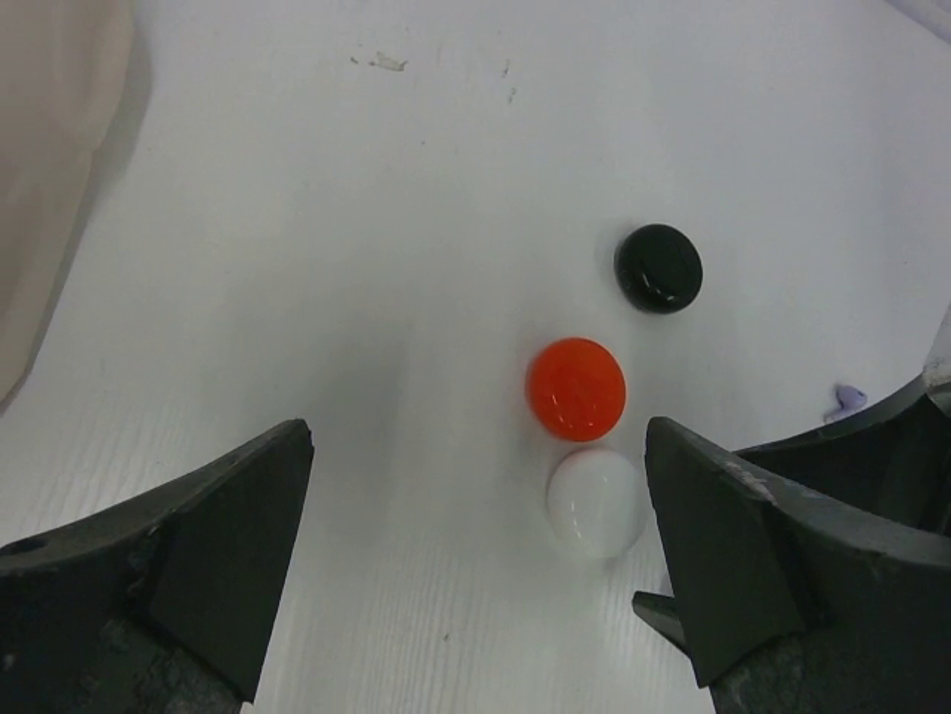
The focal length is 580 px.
The way the black disc at (659, 268) must go, vertically in the frame, to land at the red disc at (575, 387) is down.
The position of the white disc at (596, 487), relative to the red disc at (575, 387) in the camera's left/right, up/down and forward/back directions, is 0.5 in to the right, 1.9 in down and 0.4 in forward.
In order to be centred horizontally, the black disc at (659, 268) would have to be shifted to the left.
